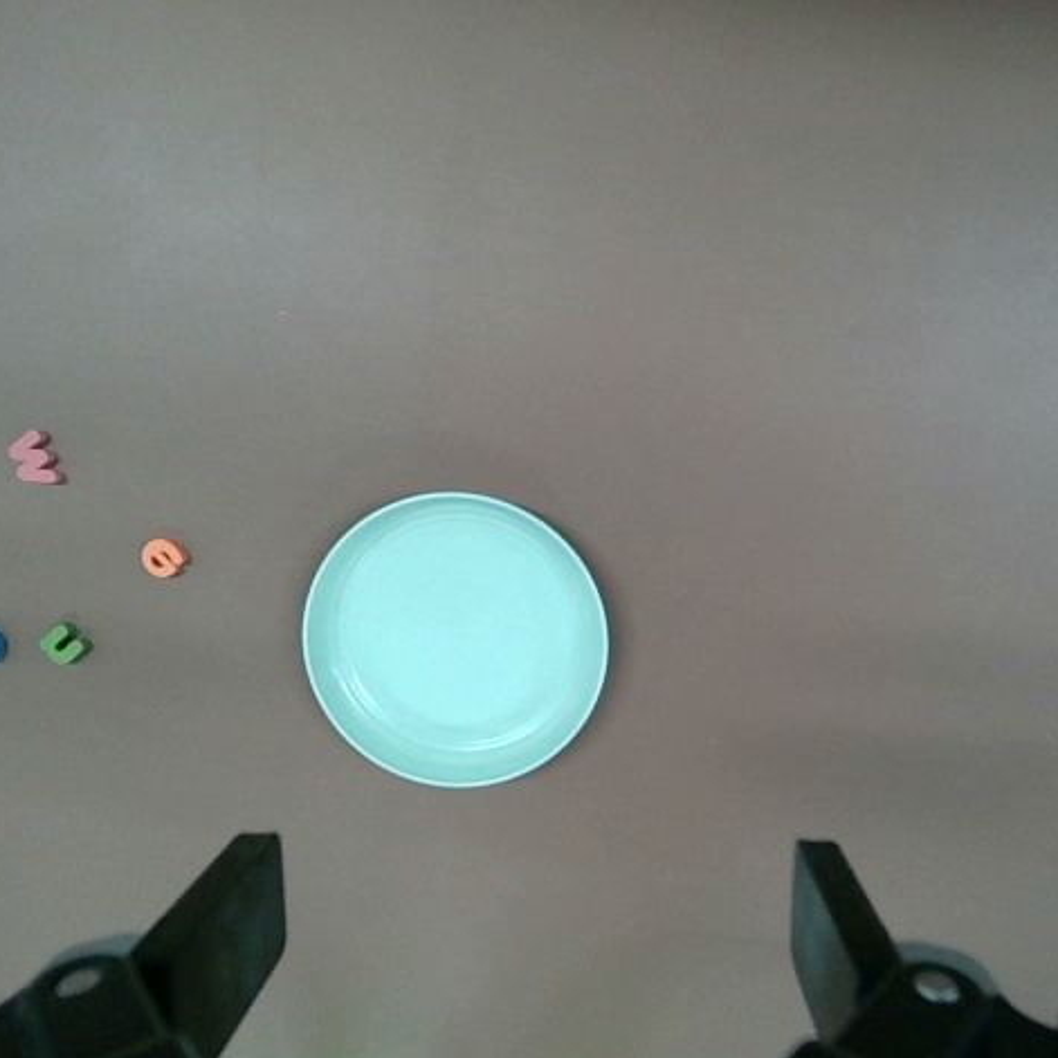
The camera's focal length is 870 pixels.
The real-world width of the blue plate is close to 8 inches.
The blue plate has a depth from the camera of 23 inches.
